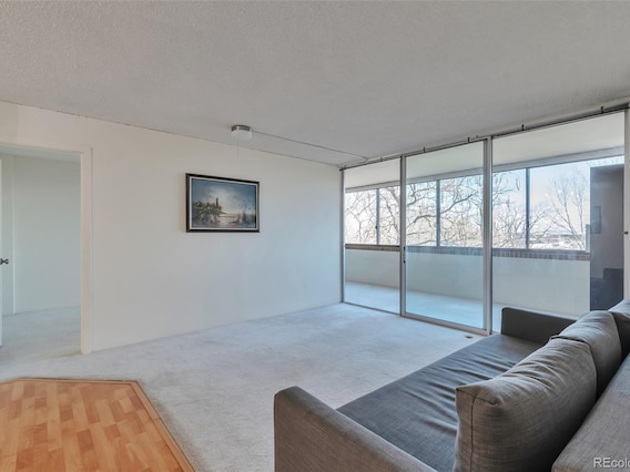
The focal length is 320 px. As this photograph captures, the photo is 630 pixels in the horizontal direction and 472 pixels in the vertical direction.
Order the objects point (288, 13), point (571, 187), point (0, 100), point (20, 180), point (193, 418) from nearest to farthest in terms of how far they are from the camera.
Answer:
point (288, 13) → point (193, 418) → point (0, 100) → point (571, 187) → point (20, 180)

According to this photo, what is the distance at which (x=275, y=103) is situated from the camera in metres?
2.83

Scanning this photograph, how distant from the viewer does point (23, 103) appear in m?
2.78

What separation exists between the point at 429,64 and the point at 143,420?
3014 mm

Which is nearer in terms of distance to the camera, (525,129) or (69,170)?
(525,129)

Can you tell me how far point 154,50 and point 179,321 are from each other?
2.86 meters

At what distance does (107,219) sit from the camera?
3.25 metres

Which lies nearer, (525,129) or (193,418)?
(193,418)

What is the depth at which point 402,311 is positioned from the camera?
14.9 feet

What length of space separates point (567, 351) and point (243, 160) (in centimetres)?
394

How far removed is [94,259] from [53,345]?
1.09 m

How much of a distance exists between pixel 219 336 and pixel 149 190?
1.84m

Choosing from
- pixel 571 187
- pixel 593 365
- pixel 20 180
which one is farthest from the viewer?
pixel 20 180

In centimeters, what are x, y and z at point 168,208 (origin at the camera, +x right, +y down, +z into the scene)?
(-171, -31, 365)

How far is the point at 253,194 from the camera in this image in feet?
14.2

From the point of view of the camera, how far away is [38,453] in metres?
1.69

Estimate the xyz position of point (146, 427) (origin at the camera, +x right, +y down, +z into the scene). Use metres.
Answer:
(-1.04, 1.18, 1.94)

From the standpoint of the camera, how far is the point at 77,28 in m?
1.77

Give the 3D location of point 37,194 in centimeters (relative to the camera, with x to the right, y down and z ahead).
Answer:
(-422, -63, 475)

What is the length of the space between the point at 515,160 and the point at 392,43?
8.32 ft

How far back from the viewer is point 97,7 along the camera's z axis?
1.60 meters

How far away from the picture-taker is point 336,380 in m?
2.57

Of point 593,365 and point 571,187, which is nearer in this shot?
point 593,365
